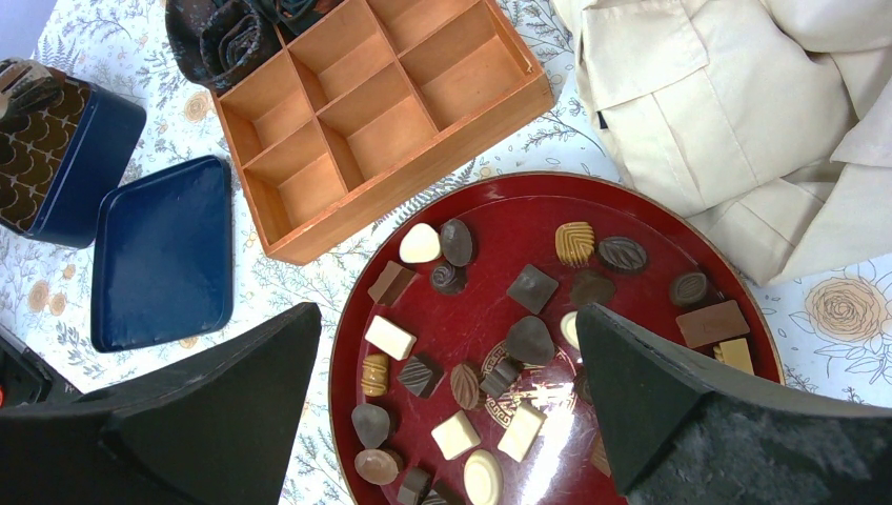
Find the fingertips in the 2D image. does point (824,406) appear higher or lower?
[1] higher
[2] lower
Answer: 2
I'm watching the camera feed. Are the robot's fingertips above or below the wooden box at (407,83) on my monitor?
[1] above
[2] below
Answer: 2
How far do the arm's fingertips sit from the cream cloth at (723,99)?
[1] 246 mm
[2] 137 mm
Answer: 1
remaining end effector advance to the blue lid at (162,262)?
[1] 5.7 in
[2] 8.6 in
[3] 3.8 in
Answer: 2
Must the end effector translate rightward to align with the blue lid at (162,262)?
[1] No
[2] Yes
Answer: 1
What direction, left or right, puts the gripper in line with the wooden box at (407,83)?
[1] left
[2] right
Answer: 1
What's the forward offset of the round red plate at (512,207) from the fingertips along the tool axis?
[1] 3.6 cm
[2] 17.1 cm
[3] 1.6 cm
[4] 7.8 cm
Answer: 2
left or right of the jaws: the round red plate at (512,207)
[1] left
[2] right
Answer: 2
